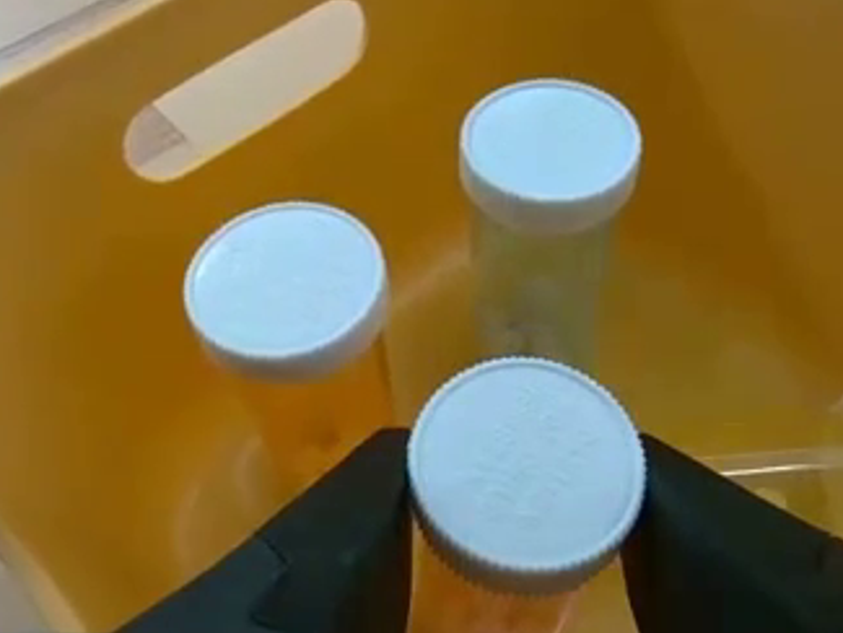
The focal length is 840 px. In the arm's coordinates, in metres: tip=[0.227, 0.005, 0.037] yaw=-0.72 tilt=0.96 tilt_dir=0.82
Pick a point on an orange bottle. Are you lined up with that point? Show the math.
Orange bottle: at (509, 522)
Spot straight below the gripper: (518, 465)
Gap right in the picture ≈ -0.004 m
Gap up in the picture ≈ -0.015 m
Picture right, in the arm's axes = (cos(yaw), sin(yaw)) = (cos(-0.72), sin(-0.72)) = (0.752, -0.659)
Picture up, in the arm's axes = (-sin(yaw), cos(yaw)) = (0.659, 0.752)
Move = gap right * picture right + gap up * picture up = -0.004 * (0.752, -0.659) + (-0.015) * (0.659, 0.752) = (-0.013, -0.009) m
Goal = tip + move = (0.227, 0.005) + (-0.013, -0.009) = (0.214, -0.004) m
Distance to move = sqrt((-0.013)^2 + (-0.009)^2) = 0.016 m
Lined up (within 0.02 m)? 0.016 < 0.02, so yes
